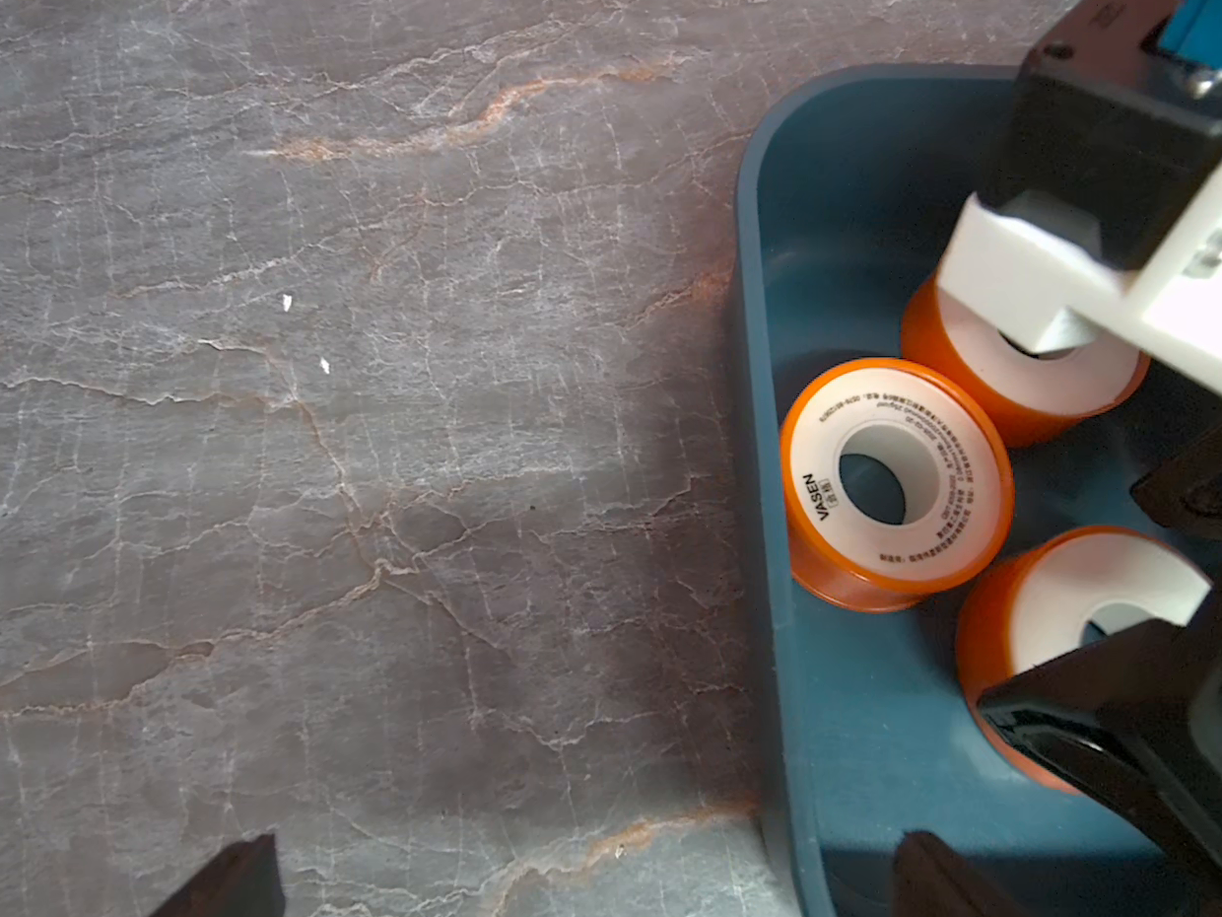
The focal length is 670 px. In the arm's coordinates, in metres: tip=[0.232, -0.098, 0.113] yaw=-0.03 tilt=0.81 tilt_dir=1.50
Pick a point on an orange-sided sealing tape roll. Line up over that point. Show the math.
Orange-sided sealing tape roll: at (886, 409)
Going straight down, the gripper lands at: (564, 805)
Gap right in the image ≈ 0.099 m
Gap up in the image ≈ 0.108 m
Image right, in the arm's axes = (cos(yaw), sin(yaw)) = (cos(-0.03), sin(-0.03)) = (1.000, -0.030)
Image up, in the arm's axes = (-sin(yaw), cos(yaw)) = (0.030, 1.000)
Move = gap right · image right + gap up · image up = 0.099 · (1.000, -0.030) + 0.108 · (0.030, 1.000) = (0.102, 0.105) m
Target = tip + move = (0.232, -0.098) + (0.102, 0.105) = (0.334, 0.007) m
Length of the move = √(0.102² + 0.105²) = 0.146 m
Lined up already (within 0.02 m)? 0.146 ≥ 0.02, so no
